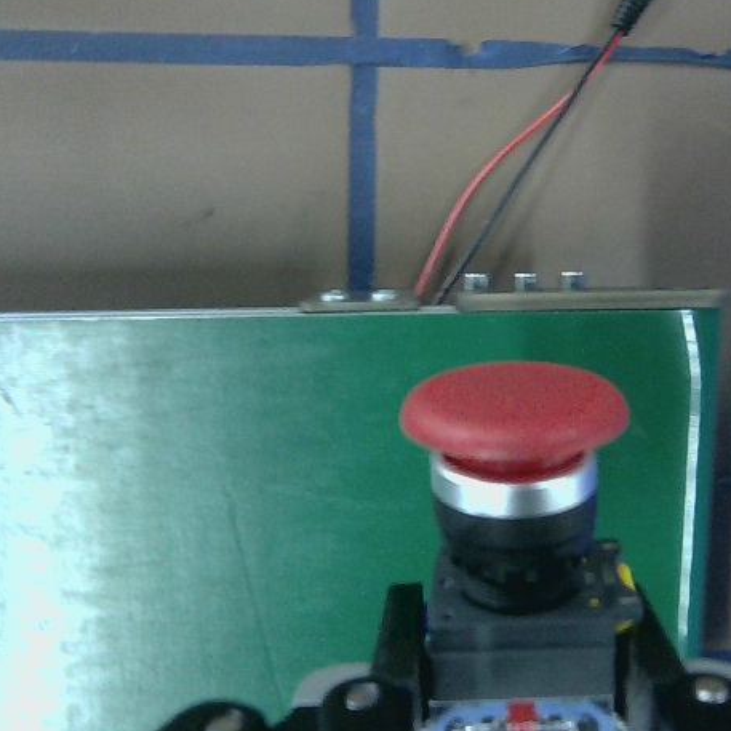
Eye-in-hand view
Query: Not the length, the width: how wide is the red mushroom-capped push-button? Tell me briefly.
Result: 42 mm, roughly.
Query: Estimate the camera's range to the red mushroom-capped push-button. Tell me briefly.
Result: Estimated at 130 mm.
